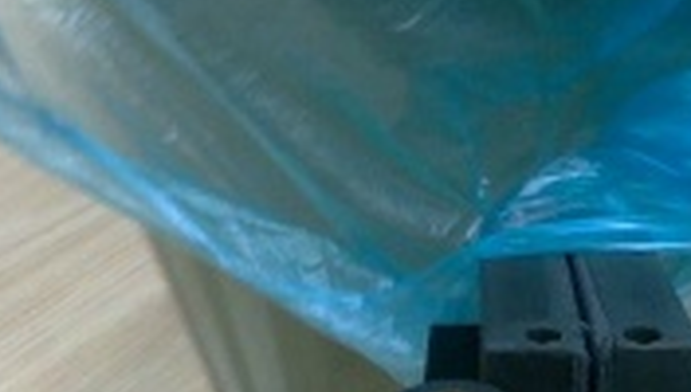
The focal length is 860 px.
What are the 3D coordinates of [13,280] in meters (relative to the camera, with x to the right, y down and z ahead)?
(-0.104, 0.027, 0.288)

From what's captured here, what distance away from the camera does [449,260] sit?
0.370 feet

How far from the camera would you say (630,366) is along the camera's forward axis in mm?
76

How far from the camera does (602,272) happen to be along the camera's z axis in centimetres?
9.4

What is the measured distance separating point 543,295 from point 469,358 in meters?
0.01

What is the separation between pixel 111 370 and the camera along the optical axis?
264 millimetres

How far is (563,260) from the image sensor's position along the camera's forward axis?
9.9 cm

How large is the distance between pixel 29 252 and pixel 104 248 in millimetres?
23

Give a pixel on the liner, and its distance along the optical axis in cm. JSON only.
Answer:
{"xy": [567, 201], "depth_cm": 10.6}

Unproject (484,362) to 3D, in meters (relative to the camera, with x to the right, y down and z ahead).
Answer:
(0.013, 0.016, 0.079)

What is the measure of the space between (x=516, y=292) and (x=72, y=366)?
20.4cm

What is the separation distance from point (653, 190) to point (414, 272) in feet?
0.12

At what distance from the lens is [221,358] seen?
21.0 cm

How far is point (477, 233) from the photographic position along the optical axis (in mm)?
110

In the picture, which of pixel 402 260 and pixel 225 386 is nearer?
pixel 402 260

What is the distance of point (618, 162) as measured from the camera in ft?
0.34
